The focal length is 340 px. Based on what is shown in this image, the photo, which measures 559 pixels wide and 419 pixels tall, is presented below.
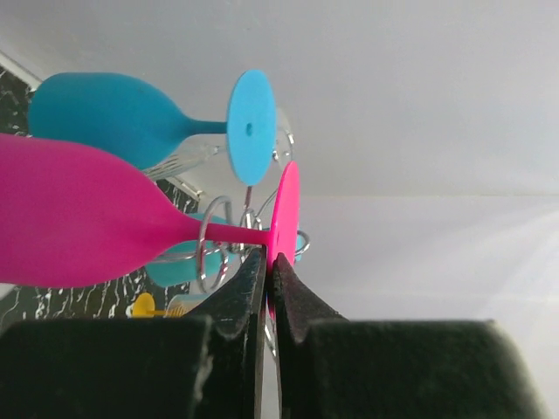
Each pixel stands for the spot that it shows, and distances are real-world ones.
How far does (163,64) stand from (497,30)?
0.41 m

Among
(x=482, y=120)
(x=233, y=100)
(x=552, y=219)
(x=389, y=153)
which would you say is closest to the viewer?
(x=233, y=100)

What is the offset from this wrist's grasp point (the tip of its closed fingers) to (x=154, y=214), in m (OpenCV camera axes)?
(-0.054, -0.018, 0.011)

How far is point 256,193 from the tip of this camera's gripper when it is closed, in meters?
0.80

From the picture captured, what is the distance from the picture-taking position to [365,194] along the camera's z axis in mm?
885

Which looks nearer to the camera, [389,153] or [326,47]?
[326,47]

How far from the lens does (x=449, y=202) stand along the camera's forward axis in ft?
2.76

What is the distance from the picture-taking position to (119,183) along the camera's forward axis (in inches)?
6.26

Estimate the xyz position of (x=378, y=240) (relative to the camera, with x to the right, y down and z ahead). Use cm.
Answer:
(26.2, 7.1, 85.0)

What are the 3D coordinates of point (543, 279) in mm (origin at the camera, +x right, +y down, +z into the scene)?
(592, 149, 739)

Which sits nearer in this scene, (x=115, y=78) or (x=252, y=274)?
(x=252, y=274)

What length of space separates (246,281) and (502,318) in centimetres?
83.3

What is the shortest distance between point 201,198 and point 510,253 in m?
0.78

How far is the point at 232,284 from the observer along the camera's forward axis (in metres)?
0.10

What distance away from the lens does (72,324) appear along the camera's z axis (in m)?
0.03

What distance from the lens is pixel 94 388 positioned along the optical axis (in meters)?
0.03

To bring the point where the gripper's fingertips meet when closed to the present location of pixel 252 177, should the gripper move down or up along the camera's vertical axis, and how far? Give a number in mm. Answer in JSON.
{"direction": "up", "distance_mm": 42}

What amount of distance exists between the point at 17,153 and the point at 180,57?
0.34 meters

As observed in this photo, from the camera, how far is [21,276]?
0.491 feet

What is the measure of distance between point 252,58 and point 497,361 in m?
0.47

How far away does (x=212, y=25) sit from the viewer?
1.293 feet

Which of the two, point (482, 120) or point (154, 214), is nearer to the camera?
point (154, 214)

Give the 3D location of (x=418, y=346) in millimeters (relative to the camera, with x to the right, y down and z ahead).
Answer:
(14, 13, 32)

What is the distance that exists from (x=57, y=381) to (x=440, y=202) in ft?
3.04

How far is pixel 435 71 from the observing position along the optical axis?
0.45 meters

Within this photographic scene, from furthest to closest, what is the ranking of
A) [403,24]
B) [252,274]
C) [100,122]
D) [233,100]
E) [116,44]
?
[116,44] → [403,24] → [100,122] → [233,100] → [252,274]

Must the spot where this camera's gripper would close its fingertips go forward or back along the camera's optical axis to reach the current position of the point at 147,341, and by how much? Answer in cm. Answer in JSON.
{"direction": "back", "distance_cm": 11.7}
